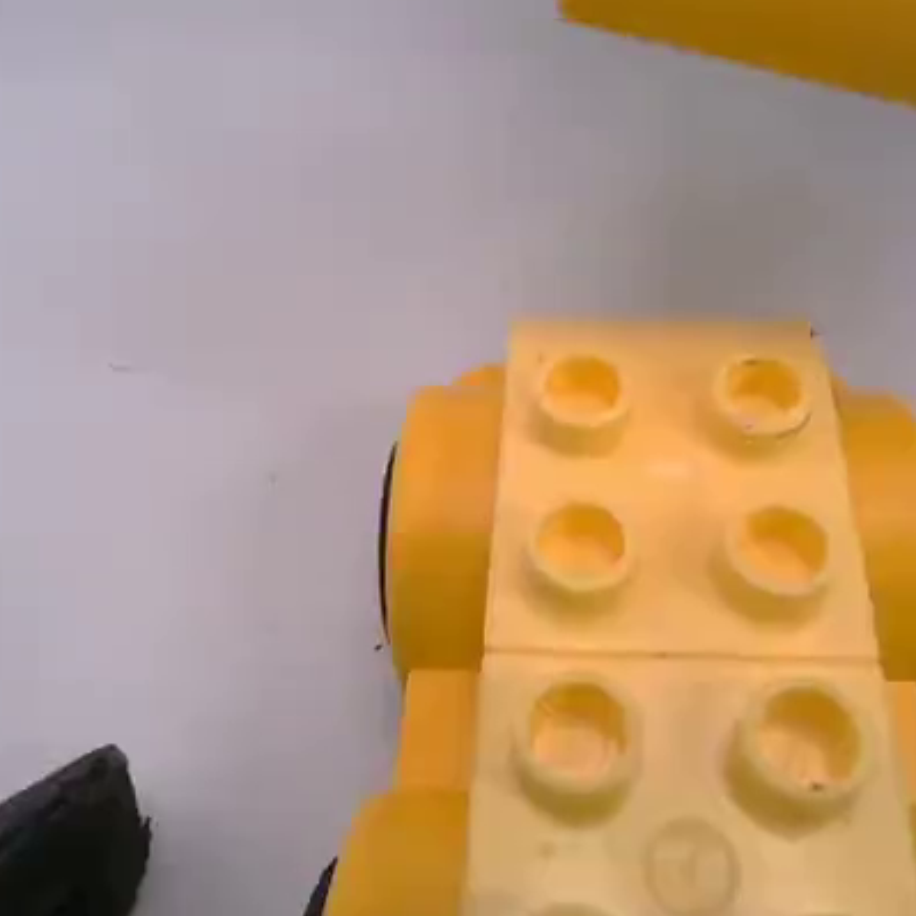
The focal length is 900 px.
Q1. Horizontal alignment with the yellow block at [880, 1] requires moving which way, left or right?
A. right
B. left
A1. A

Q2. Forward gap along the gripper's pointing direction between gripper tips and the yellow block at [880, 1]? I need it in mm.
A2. 8 millimetres

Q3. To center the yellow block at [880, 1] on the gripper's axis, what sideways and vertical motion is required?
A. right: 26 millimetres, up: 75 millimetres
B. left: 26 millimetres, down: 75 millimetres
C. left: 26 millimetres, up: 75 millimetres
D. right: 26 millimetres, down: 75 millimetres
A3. A

